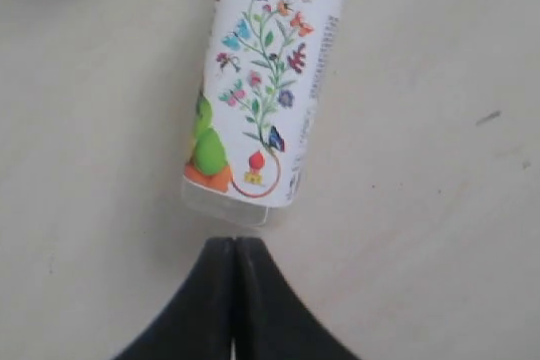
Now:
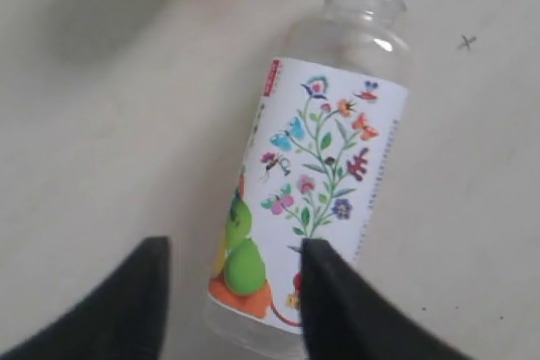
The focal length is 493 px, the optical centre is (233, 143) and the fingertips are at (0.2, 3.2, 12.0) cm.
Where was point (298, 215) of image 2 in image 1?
[249, 105]
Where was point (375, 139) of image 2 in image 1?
[311, 35]
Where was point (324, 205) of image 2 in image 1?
[270, 95]
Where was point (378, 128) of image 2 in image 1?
[313, 25]
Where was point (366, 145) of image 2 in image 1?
[303, 41]
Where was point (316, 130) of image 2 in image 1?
[260, 30]
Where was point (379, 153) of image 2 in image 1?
[317, 48]
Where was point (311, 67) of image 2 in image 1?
out of view
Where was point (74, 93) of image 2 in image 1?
[58, 9]
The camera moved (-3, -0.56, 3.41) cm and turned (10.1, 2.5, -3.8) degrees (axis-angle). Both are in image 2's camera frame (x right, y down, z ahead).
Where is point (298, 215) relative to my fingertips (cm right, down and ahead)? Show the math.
Same point in image 1: (249, 105)
Lens distortion: small
Corrected for the turn = (249, 105) rotated by (-10.1, -2.5, 3.8) degrees = (227, 193)
Parallax in x = 227 − 298 = -71 px
Pixels from centre = 227 − 233 = -6 px
Depth = (focal length × move right − pixels from centre × move ahead) ÷ parallax = (493 × (-3) − (-6) × 3.41) ÷ (-71) = (-1479 − (-20.46)) ÷ (-71) = -1458.54 ÷ (-71) = 20.5 cm
Right of the camera = (x − centre x) × depth ÷ focal length = (298 − 233) × 20.5 ÷ 493 = 2.7 cm
Down from the camera = (y − centre y) × depth ÷ focal length = (215 − 143) × 20.5 ÷ 493 = 3.0 cm
Offset = (right, down, depth) − fingertips = (2.7, 3.0, 20.5) − (0.2, 3.2, 12.0) = (2.5, -0.2, 8.5) cm
Between the fingers? no
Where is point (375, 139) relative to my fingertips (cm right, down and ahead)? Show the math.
Same point in image 1: (311, 35)
Lens distortion: small
Corrected for the turn = (311, 35) rotated by (-10.1, -2.5, 3.8) degrees = (292, 128)
Parallax in x = 292 − 375 = -83 px
Pixels from centre = 292 − 233 = 59 px
Depth = (focal length × move right − pixels from centre × move ahead) ÷ parallax = (493 × (-3) − 59 × 3.41) ÷ (-83) = (-1479 − 201.19) ÷ (-83) = -1680.19 ÷ (-83) = 20.2 cm
Right of the camera = (x − centre x) × depth ÷ focal length = (375 − 233) × 20.2 ÷ 493 = 5.8 cm
Down from the camera = (y − centre y) × depth ÷ focal length = (139 − 143) × 20.2 ÷ 493 = -0.2 cm
Offset = (right, down, depth) − fingertips = (5.8, -0.2, 20.2) − (0.2, 3.2, 12.0) = (5.6, -3.4, 8.2) cm
Between the fingers? no
